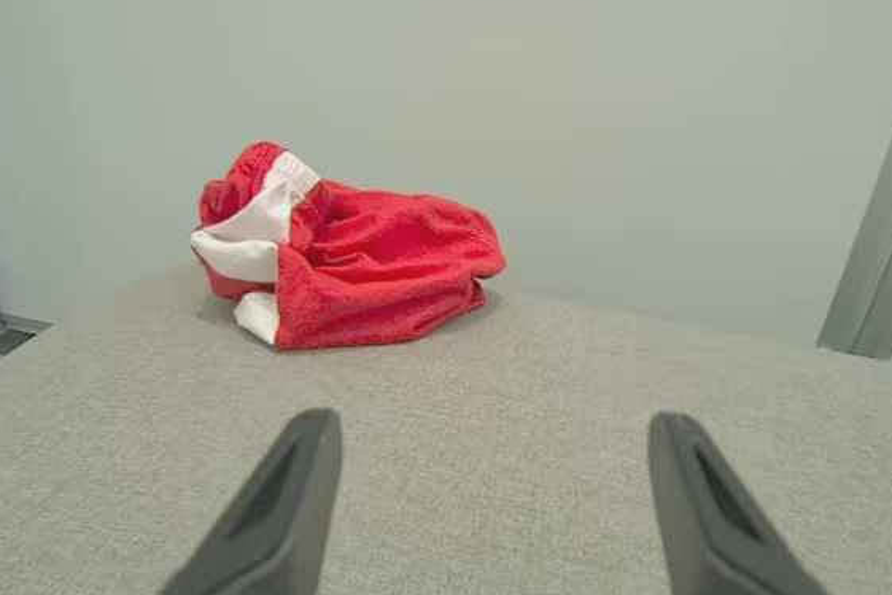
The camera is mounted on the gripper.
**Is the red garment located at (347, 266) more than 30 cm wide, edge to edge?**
no

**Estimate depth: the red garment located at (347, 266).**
Close to 41.2 cm.

